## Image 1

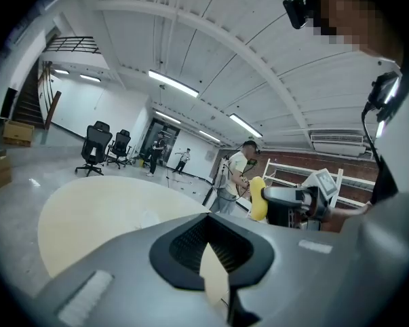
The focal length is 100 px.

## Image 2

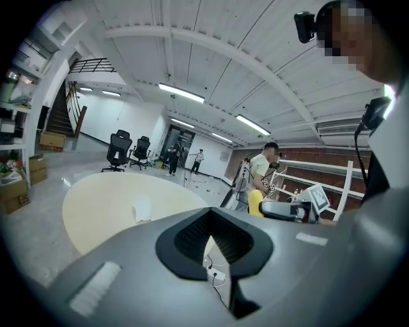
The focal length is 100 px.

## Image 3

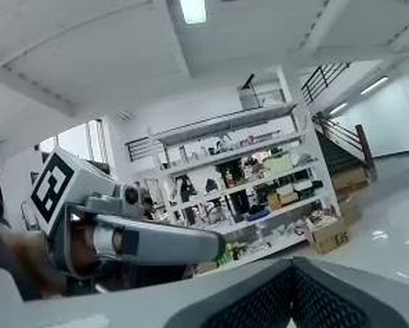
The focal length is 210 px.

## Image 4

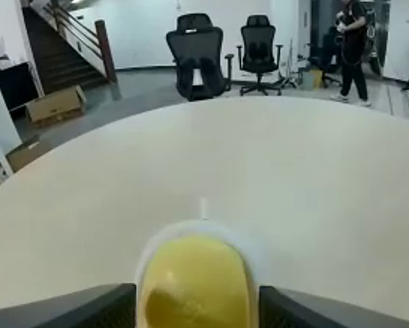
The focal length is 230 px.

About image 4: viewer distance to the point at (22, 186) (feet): 1.2
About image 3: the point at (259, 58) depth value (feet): 10.2
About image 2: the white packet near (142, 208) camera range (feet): 1.3
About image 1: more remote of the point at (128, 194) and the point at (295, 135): point at (295, 135)
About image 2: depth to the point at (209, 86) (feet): 6.9
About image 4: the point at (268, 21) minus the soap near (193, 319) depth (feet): 10.3
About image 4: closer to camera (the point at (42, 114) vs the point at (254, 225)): point at (254, 225)
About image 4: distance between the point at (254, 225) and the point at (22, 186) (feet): 1.4
